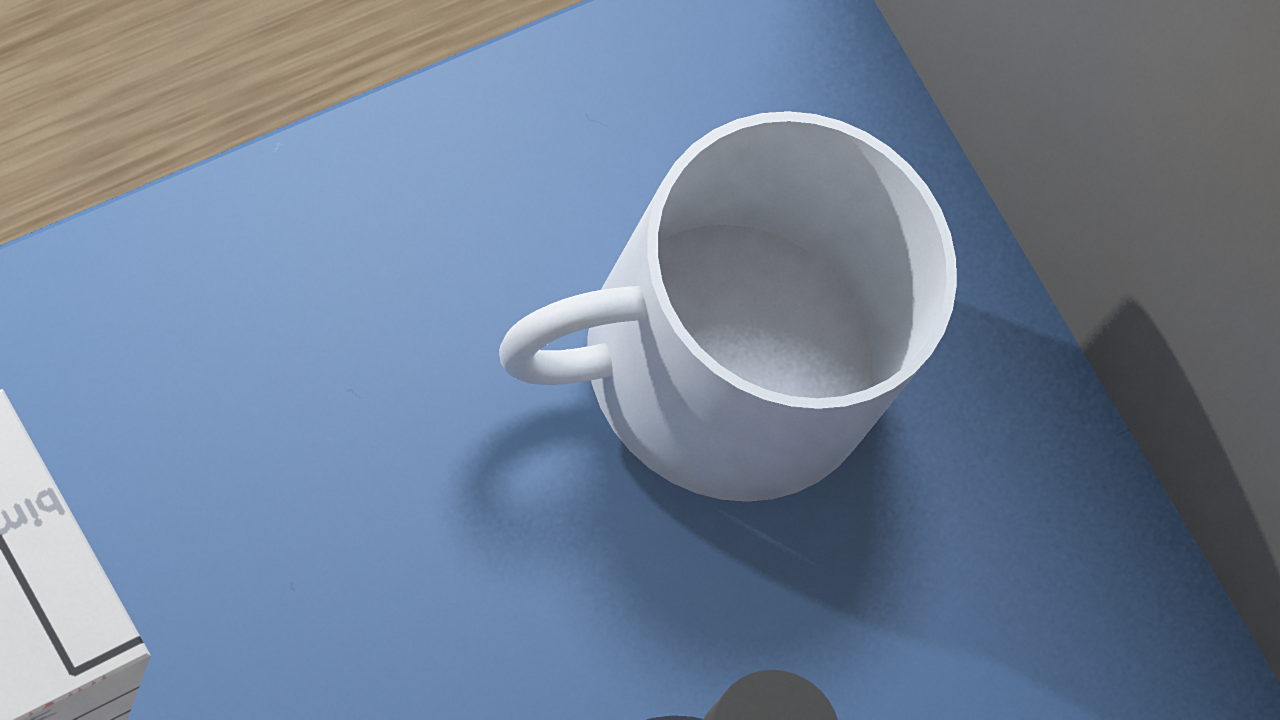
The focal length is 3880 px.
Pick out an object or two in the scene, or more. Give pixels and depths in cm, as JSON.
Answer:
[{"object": "mug", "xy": [768, 296], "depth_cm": 117.0}]

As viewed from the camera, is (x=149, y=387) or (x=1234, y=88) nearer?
(x=1234, y=88)

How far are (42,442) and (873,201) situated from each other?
250mm

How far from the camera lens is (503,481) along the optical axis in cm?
113.4

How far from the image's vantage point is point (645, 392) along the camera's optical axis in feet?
3.653

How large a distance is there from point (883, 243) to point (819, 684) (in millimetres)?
131

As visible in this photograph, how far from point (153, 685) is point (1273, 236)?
0.336m

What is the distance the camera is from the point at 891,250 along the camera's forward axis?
3.734 feet

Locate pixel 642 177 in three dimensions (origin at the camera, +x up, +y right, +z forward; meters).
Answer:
(0.055, 0.001, 1.179)

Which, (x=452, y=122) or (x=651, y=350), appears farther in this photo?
(x=452, y=122)

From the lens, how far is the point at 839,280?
1.177m

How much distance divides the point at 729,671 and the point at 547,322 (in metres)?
0.122

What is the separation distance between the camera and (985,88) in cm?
117.8

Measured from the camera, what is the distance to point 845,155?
1.119m

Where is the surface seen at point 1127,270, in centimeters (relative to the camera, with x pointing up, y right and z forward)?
(2.6, 14.4, 114.6)

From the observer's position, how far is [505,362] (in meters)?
1.103

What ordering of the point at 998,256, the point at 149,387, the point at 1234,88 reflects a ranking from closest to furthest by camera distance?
the point at 1234,88 < the point at 149,387 < the point at 998,256

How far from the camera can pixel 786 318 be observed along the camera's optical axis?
1169 mm
